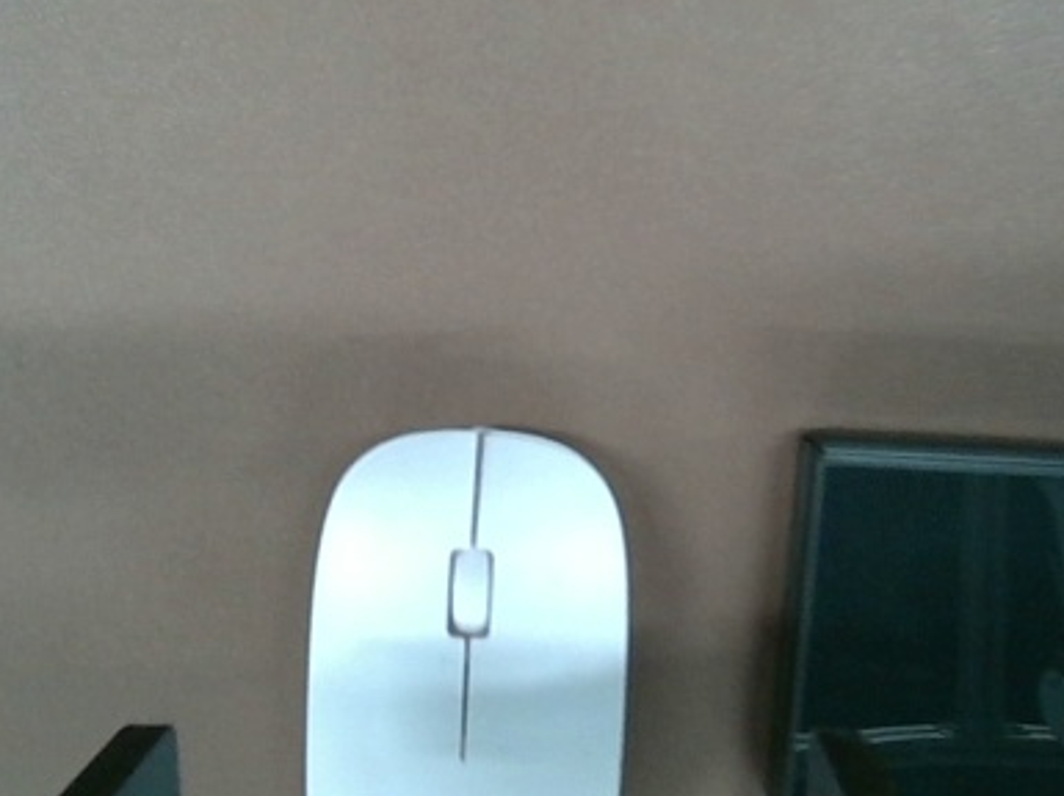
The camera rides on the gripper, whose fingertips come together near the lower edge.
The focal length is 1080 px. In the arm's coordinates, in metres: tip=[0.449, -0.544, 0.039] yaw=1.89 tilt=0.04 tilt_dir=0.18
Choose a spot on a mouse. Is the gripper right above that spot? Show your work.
Mouse: at (471, 570)
Going straight down, the gripper lands at: (503, 724)
Gap right in the picture ≈ -0.004 m
Gap up in the picture ≈ 0.028 m
Picture right, in the arm's axes = (cos(yaw), sin(yaw)) = (cos(1.89), sin(1.89)) = (-0.314, 0.949)
Picture up, in the arm's axes = (-sin(yaw), cos(yaw)) = (-0.949, -0.314)
Move = gap right × picture right + gap up × picture up = -0.004 × (-0.314, 0.949) + 0.028 × (-0.949, -0.314) = (-0.025, -0.013) m
New position = tip + move = (0.449, -0.544) + (-0.025, -0.013) = (0.424, -0.557) m
Distance to move = √((-0.025)² + (-0.013)²) = 0.028 m
Lined up (within 0.02 m)? 0.028 ≥ 0.02, so no
